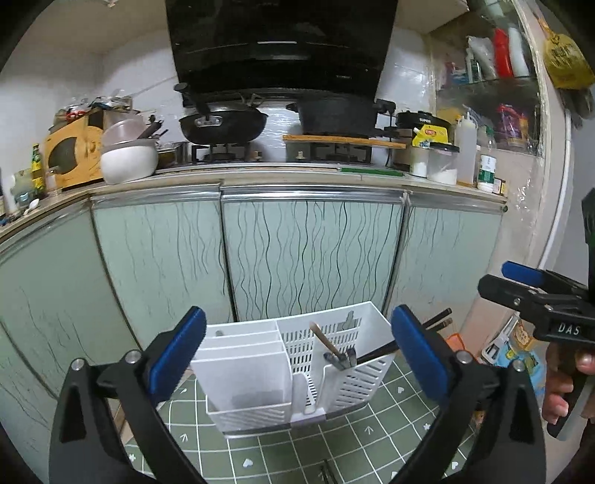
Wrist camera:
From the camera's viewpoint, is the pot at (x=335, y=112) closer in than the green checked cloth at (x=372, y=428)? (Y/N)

N.

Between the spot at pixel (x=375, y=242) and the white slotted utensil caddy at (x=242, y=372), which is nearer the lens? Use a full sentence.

Of the white slotted utensil caddy at (x=242, y=372) and the spot at pixel (x=375, y=242), the lower depth value goes to the white slotted utensil caddy at (x=242, y=372).

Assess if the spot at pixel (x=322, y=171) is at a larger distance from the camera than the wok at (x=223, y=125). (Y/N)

N.

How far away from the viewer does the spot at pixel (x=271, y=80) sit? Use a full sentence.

The camera is separated from the spot at pixel (x=271, y=80) by 31.2 in.

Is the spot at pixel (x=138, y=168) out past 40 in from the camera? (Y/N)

N.

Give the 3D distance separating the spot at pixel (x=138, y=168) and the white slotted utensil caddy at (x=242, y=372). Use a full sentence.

The distance from the spot at pixel (x=138, y=168) to the white slotted utensil caddy at (x=242, y=372) is 22.4 in.

